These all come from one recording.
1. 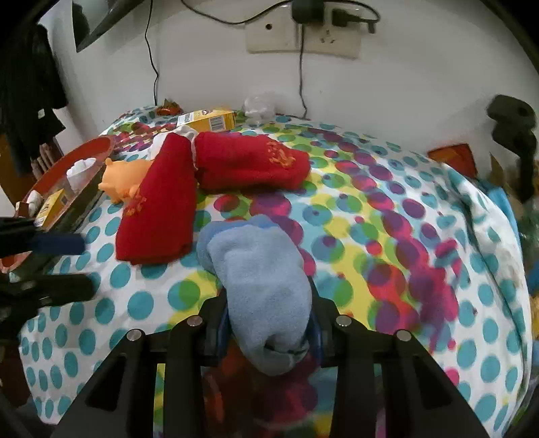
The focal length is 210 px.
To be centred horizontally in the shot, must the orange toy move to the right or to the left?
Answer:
Right
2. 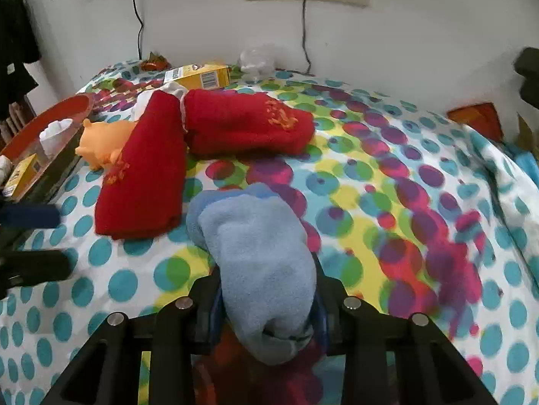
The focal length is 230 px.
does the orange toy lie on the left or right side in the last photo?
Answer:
Left
